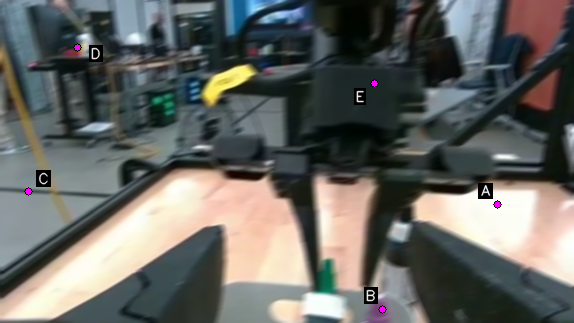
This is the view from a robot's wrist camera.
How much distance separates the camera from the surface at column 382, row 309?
8.0 inches
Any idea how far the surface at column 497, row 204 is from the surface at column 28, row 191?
126.6 inches
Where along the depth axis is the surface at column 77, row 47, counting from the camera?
144.0 inches
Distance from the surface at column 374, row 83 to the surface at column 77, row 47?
163.2 inches
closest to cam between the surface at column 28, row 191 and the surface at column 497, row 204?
the surface at column 497, row 204
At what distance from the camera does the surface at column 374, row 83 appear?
8.4 inches
